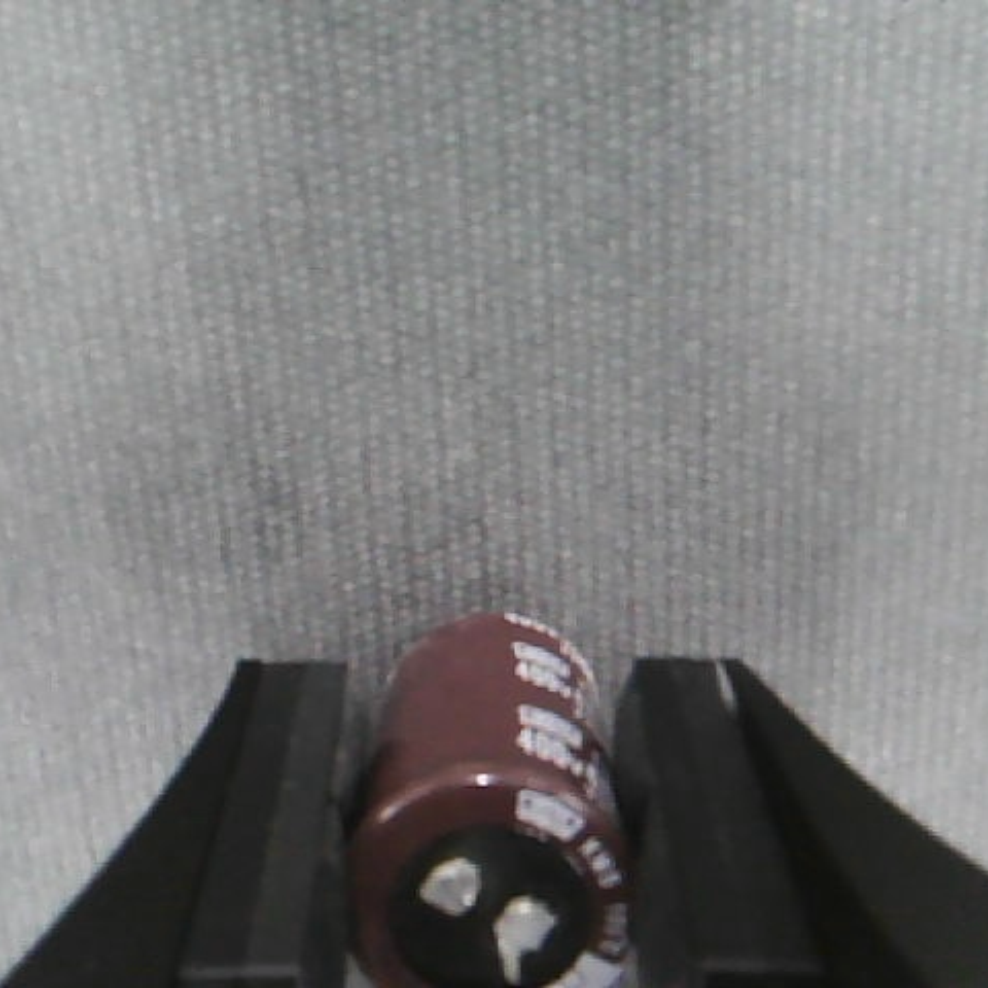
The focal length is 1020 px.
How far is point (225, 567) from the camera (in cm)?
14.2
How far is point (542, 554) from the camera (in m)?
0.14
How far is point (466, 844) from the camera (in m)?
0.09
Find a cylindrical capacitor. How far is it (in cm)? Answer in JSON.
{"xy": [490, 875], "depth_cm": 9.3}
